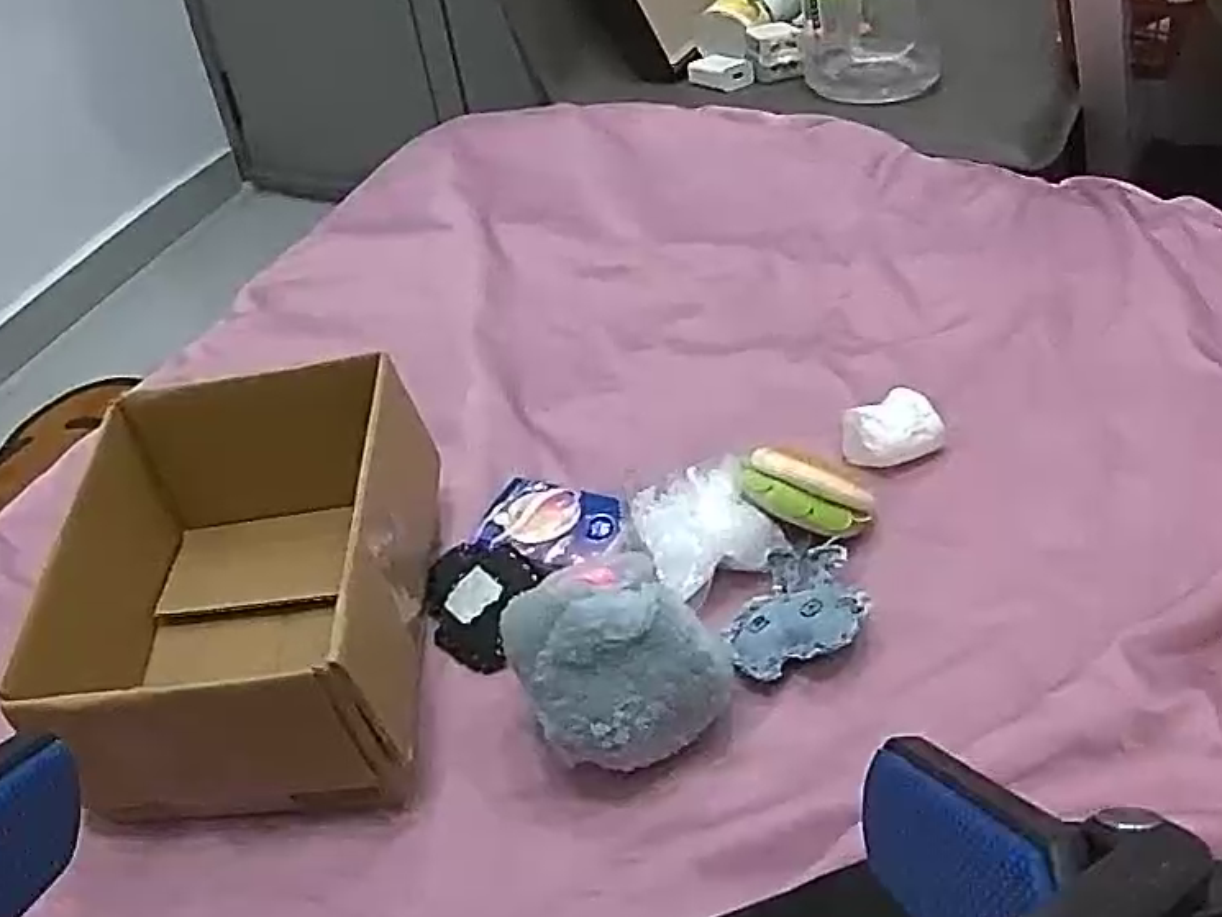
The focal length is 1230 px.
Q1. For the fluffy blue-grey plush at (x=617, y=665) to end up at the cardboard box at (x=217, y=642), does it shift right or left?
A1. left

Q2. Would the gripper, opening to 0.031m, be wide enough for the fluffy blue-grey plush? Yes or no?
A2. no

